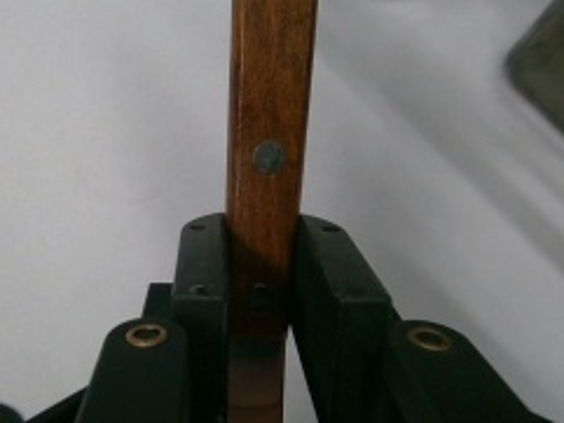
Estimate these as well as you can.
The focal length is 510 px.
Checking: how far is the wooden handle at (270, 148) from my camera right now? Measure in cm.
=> ~9 centimeters.
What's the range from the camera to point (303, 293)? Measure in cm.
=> ~9 centimeters.
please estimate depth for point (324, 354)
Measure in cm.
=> ~8 centimeters.
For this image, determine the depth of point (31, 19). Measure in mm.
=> ~168 millimeters.
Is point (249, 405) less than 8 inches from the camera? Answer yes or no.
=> Yes.
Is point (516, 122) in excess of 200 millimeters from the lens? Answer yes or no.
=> No.
